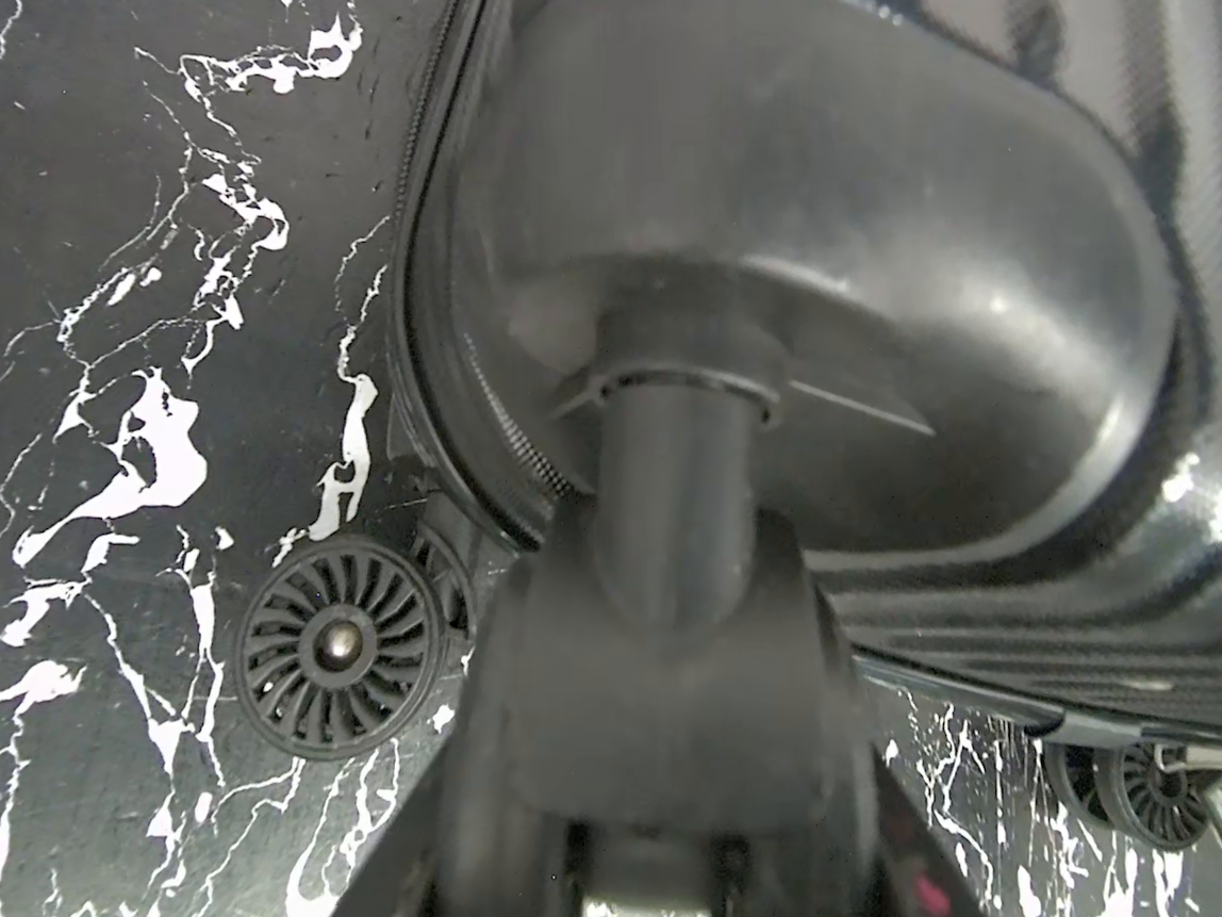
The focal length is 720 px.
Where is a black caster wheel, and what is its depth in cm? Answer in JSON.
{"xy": [337, 645], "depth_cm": 22.2}
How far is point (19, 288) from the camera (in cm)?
21.1
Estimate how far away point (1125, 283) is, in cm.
7.4
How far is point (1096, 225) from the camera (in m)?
0.073
